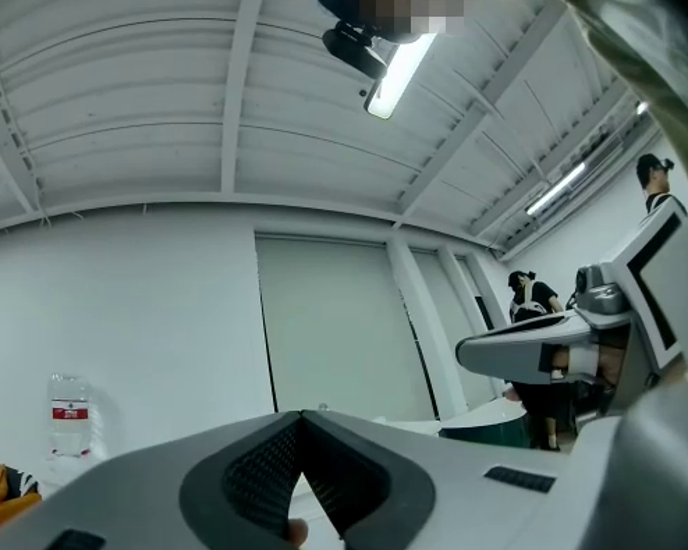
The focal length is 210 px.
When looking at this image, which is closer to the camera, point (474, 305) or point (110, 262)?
point (110, 262)

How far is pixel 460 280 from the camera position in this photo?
266.5cm

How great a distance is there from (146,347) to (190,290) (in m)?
0.446

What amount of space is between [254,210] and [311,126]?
840 mm

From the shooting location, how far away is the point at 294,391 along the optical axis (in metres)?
1.199

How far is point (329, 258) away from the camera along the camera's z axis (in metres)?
1.956

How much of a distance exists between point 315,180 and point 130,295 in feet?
5.036

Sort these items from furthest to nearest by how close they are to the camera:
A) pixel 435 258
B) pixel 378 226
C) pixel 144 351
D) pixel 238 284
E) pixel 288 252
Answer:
pixel 435 258 > pixel 378 226 > pixel 288 252 > pixel 238 284 > pixel 144 351

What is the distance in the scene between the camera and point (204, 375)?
3.035ft

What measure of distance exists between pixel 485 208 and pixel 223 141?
2.591 metres

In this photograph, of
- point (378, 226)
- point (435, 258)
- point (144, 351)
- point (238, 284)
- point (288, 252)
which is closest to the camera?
point (144, 351)

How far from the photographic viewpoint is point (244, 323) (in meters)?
1.197

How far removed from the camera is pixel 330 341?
1.523m

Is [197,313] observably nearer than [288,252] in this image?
Yes

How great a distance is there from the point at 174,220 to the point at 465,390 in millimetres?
3095

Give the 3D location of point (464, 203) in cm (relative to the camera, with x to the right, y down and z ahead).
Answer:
(128.3, -76.9, 215.0)

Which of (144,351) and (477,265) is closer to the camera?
(144,351)

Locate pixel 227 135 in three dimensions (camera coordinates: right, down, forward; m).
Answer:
(-0.684, -0.911, 1.106)

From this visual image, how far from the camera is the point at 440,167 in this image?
1677 mm

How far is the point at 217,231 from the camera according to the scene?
1433mm

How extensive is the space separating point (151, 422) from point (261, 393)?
25.80 inches

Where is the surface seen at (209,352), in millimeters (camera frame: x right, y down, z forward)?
(-771, 441, 1002)

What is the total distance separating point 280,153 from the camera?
1338 mm
